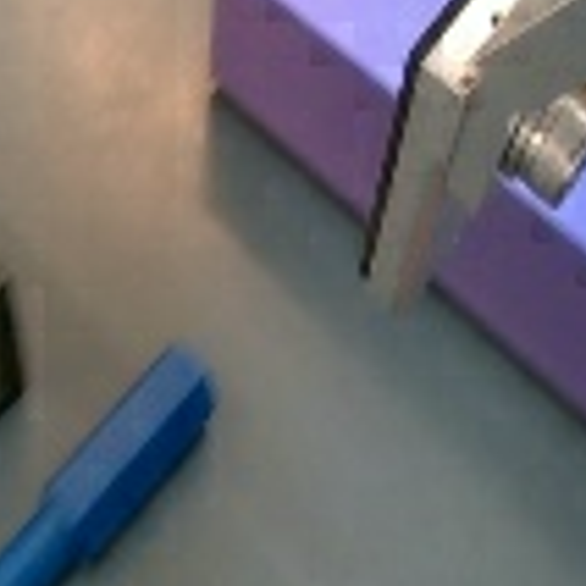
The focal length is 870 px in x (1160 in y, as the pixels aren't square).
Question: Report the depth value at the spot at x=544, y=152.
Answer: 11.7 centimeters.

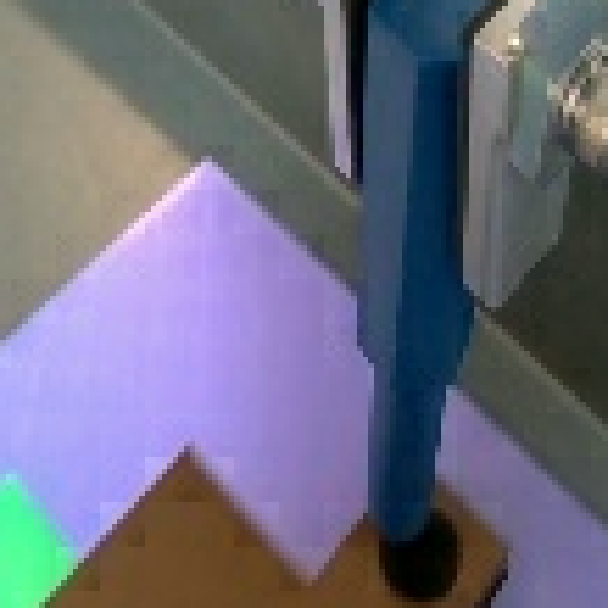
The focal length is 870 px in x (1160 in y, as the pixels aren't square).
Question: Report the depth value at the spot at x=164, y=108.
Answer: 36.3 centimeters.

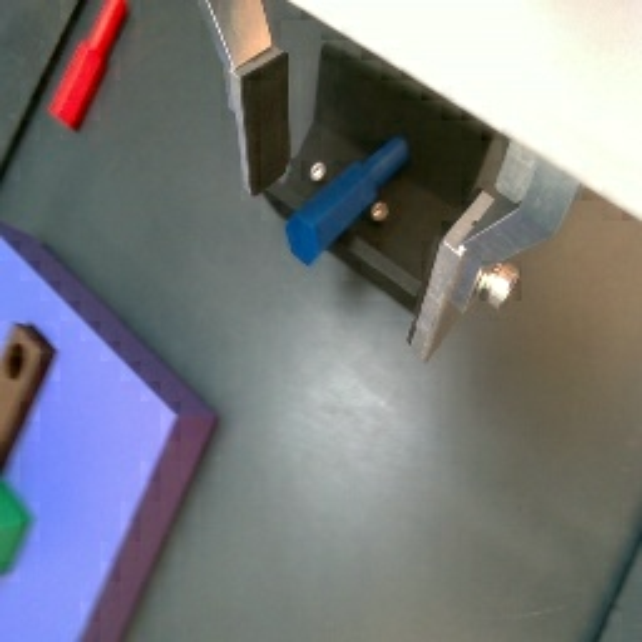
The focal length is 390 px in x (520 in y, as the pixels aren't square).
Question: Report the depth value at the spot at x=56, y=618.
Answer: 24.1 centimeters.

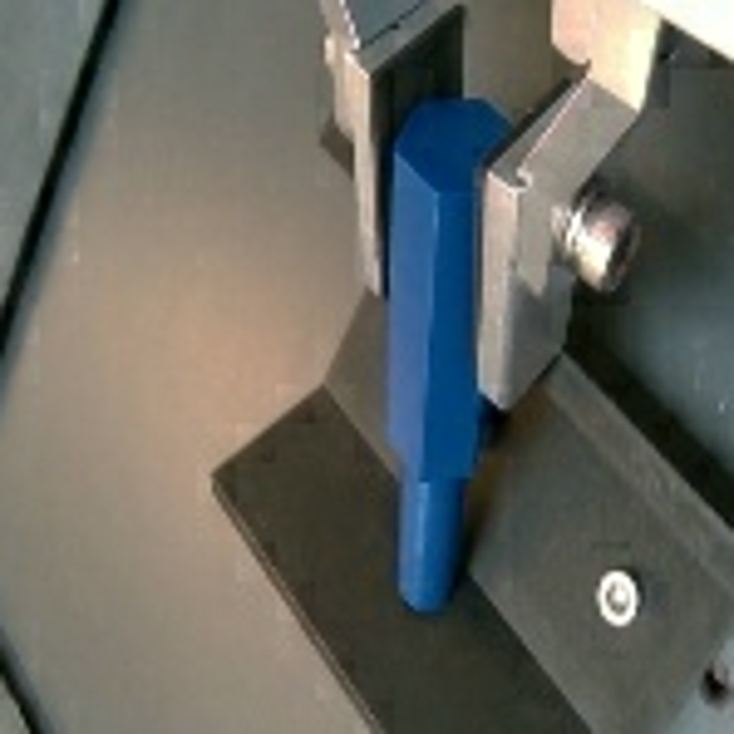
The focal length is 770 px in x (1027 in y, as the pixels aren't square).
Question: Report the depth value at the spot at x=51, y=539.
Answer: 31.9 centimeters.

